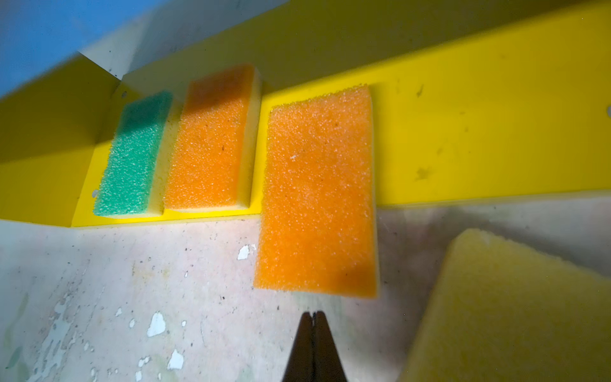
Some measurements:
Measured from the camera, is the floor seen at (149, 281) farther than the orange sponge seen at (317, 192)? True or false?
true

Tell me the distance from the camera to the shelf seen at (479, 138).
12.2 cm

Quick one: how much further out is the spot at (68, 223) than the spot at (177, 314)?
7.1 cm

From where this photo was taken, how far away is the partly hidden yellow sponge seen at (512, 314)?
8.8 cm

